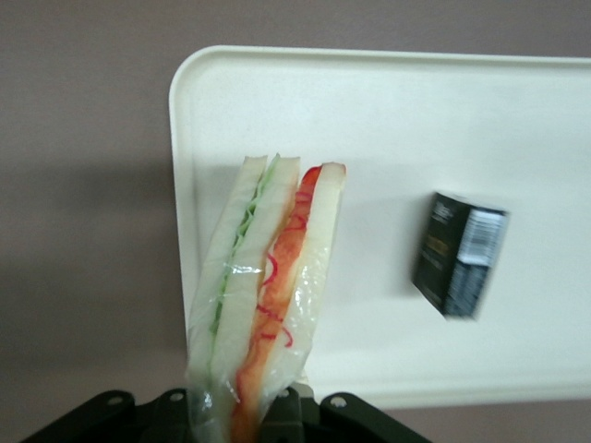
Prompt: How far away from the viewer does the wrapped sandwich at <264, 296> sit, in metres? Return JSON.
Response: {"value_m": 0.118}

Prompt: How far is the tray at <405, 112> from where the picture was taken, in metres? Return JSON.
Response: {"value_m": 0.248}

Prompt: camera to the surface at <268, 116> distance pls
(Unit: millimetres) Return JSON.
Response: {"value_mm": 242}

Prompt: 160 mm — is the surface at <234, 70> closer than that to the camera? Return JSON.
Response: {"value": false}

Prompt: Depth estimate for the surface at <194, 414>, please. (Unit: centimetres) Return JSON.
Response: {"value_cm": 10.4}

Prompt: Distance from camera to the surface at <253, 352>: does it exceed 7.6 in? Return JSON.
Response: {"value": false}

